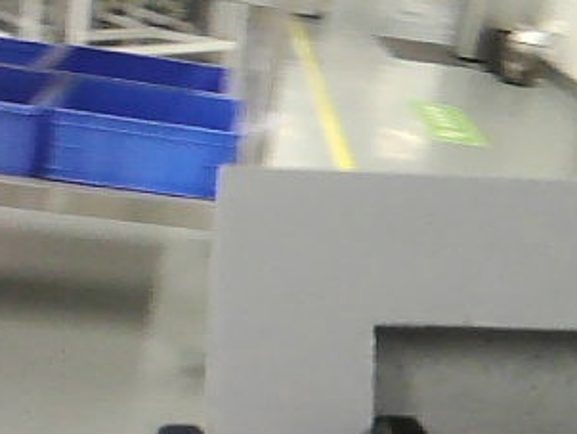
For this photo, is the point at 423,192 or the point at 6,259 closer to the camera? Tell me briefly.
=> The closer one is the point at 423,192.
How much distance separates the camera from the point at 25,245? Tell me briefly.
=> 266 cm or so.
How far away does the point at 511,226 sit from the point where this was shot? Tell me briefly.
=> Roughly 13 cm.
